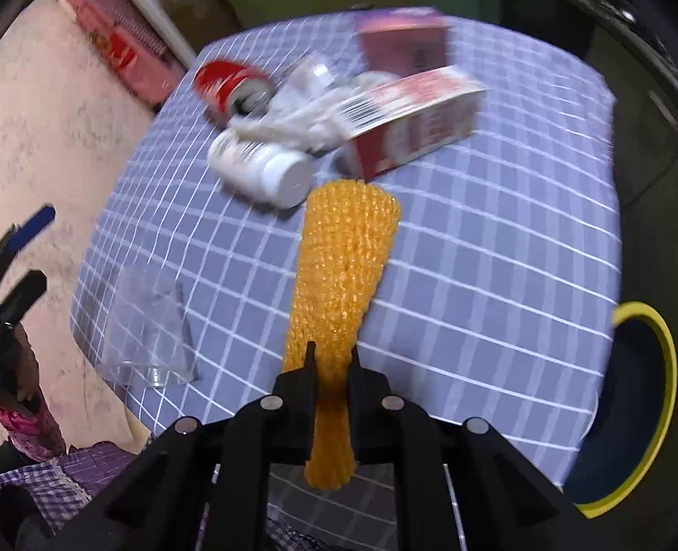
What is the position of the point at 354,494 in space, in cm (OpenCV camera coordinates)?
(1.2, 14.9, 14.3)

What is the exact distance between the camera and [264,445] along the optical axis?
5.9 centimetres

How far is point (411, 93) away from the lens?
15.6cm

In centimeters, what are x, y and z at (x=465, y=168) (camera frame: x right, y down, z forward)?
(10.0, -8.5, 19.0)

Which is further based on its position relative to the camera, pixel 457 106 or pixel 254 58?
pixel 254 58

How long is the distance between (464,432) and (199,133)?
1.254ft

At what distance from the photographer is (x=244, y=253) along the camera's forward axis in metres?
0.211

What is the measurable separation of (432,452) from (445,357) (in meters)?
0.112

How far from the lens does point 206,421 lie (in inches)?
6.99

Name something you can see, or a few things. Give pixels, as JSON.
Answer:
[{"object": "orange foam net sleeve", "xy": [342, 268]}]

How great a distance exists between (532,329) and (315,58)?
0.294 m

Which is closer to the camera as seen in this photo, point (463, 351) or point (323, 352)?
point (323, 352)

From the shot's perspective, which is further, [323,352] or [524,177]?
[524,177]

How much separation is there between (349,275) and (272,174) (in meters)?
0.099

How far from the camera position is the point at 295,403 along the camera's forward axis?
80 mm

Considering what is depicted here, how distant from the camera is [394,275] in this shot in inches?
7.10

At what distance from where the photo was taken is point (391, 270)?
18.2 centimetres

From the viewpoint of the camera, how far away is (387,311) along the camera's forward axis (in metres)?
0.175
